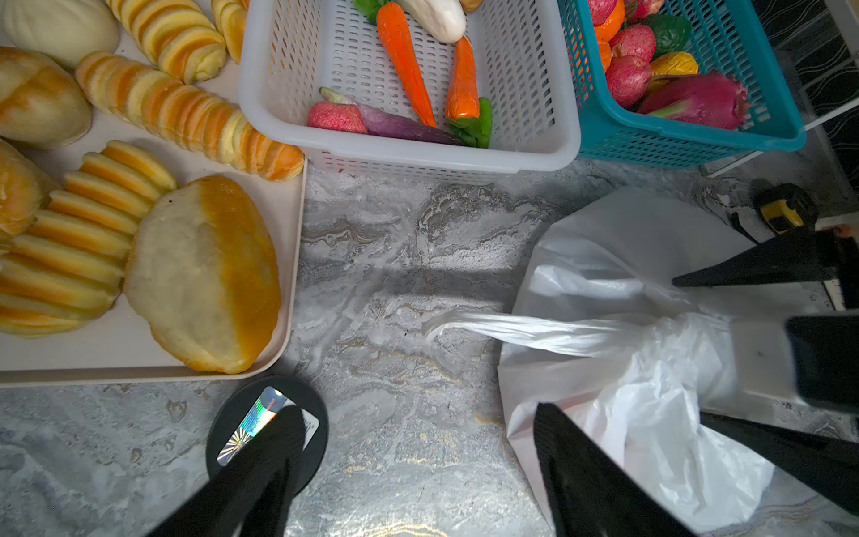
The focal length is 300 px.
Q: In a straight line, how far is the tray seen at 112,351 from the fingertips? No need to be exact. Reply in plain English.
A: Approximately 27 centimetres.
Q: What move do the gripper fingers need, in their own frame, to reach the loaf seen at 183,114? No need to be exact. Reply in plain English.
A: 20 centimetres left, 7 centimetres up and 22 centimetres forward in the gripper frame.
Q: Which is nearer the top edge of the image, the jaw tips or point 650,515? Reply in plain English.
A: The jaw tips are closer to the top edge than point 650,515.
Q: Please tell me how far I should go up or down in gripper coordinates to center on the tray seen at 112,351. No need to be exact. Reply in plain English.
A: The up/down offset of the tray seen at 112,351 from the tool axis, in gripper coordinates, is 8 centimetres down.
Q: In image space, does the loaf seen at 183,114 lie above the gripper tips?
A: Yes.
